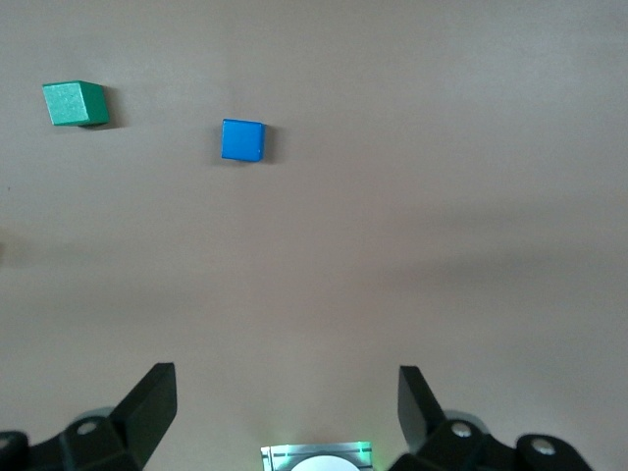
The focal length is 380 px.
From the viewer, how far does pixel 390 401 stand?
640 millimetres

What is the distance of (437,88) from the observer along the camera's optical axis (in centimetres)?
51.3

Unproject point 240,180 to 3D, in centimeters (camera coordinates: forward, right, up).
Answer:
(54.3, -10.8, 8.1)

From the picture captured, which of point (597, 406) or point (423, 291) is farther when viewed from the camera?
point (597, 406)

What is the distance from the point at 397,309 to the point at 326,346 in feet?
0.42

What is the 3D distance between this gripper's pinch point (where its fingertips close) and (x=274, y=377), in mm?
496

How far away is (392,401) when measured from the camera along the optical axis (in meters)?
0.64

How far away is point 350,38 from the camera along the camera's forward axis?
0.50m

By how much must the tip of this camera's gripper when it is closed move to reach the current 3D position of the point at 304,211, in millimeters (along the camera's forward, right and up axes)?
(391, -6, 97)

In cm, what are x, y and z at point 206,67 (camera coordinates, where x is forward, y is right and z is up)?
(50.4, -14.7, 22.7)

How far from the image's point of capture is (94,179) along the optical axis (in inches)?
21.26

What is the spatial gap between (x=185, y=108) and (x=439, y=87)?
34.6 centimetres

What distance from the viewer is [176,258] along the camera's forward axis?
1.874 feet

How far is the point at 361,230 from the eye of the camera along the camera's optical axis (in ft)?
1.85

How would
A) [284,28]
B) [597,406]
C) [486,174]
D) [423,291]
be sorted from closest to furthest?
1. [284,28]
2. [486,174]
3. [423,291]
4. [597,406]

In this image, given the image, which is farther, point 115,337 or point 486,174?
point 115,337

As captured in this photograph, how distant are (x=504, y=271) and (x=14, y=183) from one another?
0.74 meters

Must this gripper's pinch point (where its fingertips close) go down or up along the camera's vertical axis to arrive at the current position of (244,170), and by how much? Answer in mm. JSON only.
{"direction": "up", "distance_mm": 155}

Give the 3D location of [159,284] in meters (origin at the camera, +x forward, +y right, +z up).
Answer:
(0.582, -0.241, -0.072)

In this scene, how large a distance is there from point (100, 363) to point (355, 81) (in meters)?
0.59

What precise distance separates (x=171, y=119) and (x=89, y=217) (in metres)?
0.19

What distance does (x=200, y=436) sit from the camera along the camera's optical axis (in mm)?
655

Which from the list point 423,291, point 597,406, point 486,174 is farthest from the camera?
point 597,406

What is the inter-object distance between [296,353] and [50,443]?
1.724 ft

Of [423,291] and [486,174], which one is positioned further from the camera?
[423,291]

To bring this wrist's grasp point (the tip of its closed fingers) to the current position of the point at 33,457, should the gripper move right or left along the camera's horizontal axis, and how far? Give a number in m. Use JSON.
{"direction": "left", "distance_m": 0.065}

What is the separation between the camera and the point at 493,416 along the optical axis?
2.135 feet
